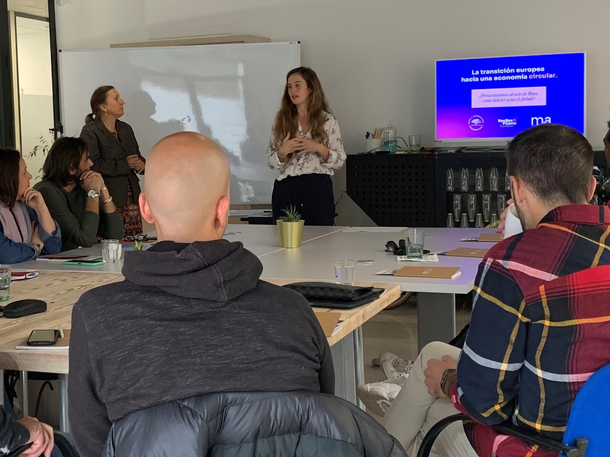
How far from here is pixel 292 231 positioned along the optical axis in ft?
14.3

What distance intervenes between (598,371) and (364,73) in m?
5.70

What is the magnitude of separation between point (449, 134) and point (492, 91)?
420 millimetres

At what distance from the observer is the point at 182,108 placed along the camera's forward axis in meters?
7.55

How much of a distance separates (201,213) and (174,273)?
163 millimetres

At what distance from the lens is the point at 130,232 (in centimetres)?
586

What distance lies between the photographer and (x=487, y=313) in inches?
84.4

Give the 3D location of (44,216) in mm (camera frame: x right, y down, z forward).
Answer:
(-1199, -54, 4427)

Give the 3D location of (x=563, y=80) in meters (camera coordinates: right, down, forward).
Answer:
(1.74, -1.02, 6.93)

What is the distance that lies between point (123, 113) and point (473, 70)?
2528mm

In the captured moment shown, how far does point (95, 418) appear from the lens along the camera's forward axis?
1.74 m

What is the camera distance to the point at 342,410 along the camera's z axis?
5.36 ft

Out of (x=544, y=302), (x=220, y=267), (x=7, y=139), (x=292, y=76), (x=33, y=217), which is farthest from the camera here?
(x=7, y=139)

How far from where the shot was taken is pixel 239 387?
1.61m

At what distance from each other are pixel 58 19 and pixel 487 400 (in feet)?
21.9

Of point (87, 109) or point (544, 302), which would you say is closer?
point (544, 302)

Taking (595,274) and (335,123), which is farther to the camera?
(335,123)

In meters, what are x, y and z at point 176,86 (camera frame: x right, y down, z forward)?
(-1.00, -1.11, 7.55)

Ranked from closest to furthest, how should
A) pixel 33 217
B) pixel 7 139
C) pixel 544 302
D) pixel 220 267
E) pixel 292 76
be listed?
pixel 220 267 → pixel 544 302 → pixel 33 217 → pixel 292 76 → pixel 7 139

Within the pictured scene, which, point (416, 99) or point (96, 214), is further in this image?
point (416, 99)

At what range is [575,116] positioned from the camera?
6905 mm

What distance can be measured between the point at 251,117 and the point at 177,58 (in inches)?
29.9

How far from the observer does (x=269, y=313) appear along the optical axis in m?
1.71
